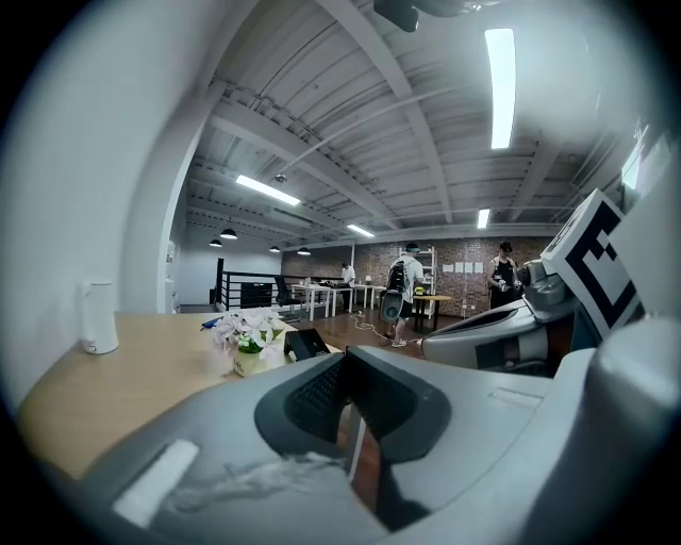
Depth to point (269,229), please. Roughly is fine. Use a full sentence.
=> The z-distance from the camera to point (269,229) is 523 cm.
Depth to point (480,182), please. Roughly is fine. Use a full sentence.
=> The z-distance from the camera to point (480,182) is 231 cm.
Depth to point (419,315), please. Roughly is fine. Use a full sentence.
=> The z-distance from the camera to point (419,315) is 367 cm.
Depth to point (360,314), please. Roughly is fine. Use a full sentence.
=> The z-distance from the camera to point (360,314) is 436 cm.
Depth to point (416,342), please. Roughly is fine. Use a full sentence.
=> The z-distance from the camera to point (416,342) is 244 cm.
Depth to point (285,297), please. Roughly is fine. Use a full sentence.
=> The z-distance from the camera to point (285,297) is 319 cm.
